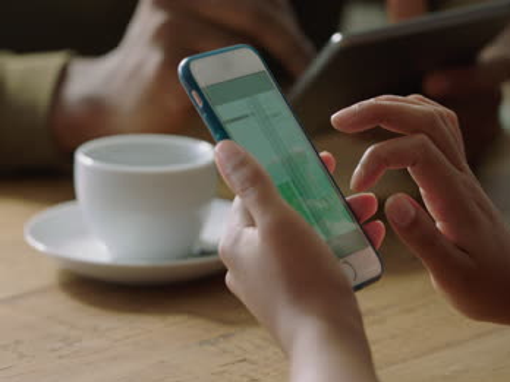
Q: Quick check: how far is the white saucer near (95, 261) from the coffee cup rim near (145, 169)? Answer in a sentence.
A: The white saucer near (95, 261) and the coffee cup rim near (145, 169) are 6 centimetres apart.
Q: Please estimate how far the point at (16, 120) lies from the smartphone near (276, 148). Answer in a sentence.
A: The point at (16, 120) and the smartphone near (276, 148) are 44 centimetres apart.
Q: Ranking the point at (394, 150) and the white saucer near (95, 261) by distance from the camera, which comes out farther? Answer in a sentence.
A: Comparing how far the point at (394, 150) and the white saucer near (95, 261) are from the camera, the farther is the white saucer near (95, 261).
